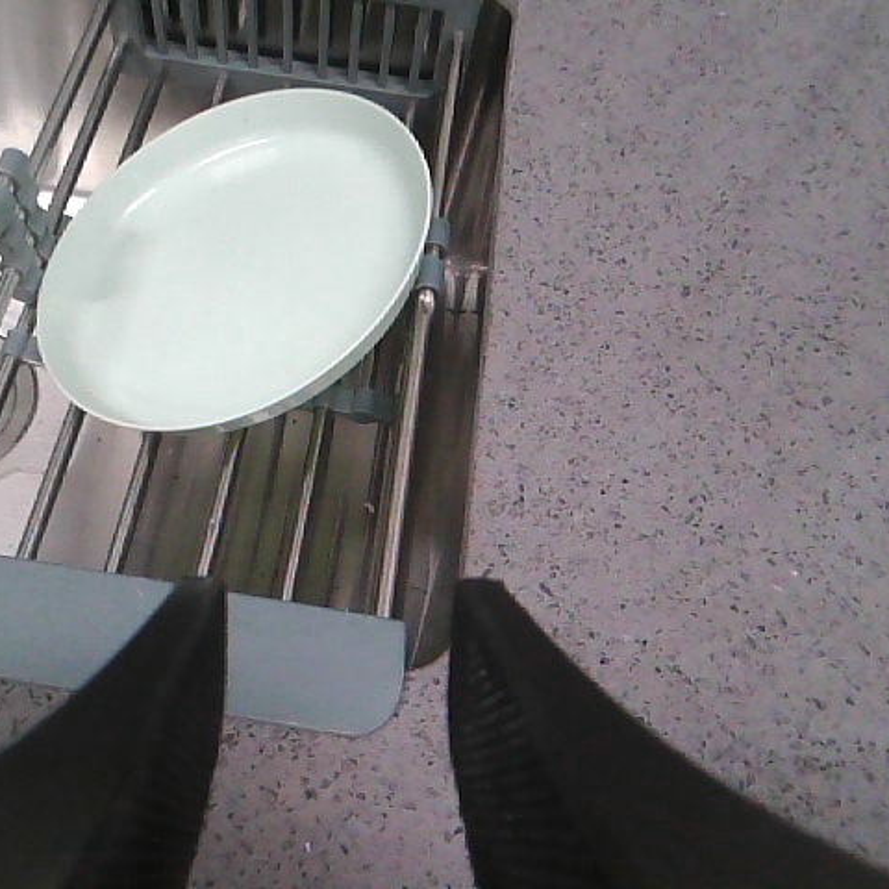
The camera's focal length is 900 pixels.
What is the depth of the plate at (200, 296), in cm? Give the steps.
Real span ≈ 18.1 cm
Edges: (76, 403), (401, 124)
Span in the image = sqrt((401 - 76)^2 + (403 - 124)^2) = 428 px
Depth = focal length * real span / span in the image = 900 * 18.1 / 428 = 38.1 cm
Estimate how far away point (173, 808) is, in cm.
9.2
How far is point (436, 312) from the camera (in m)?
0.36
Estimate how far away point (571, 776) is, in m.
0.07
